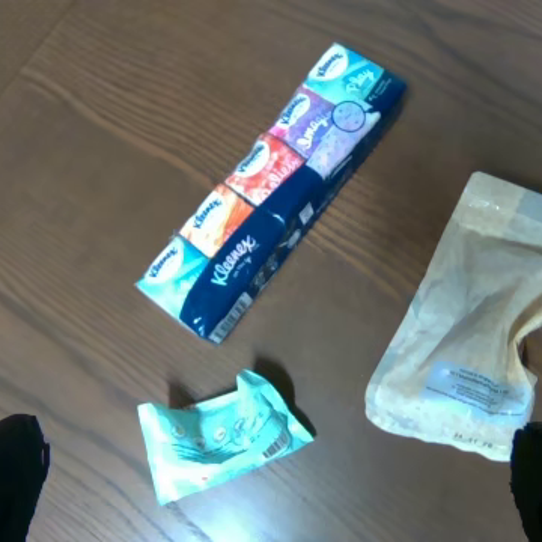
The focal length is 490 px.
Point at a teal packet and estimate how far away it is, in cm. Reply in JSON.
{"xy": [216, 438], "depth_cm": 37.8}
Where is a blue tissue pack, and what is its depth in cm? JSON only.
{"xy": [306, 157], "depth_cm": 38.7}
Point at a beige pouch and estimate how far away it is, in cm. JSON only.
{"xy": [536, 265], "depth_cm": 37.1}
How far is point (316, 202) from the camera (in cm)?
41.0
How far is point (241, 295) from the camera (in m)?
0.39
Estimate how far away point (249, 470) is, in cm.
37.2
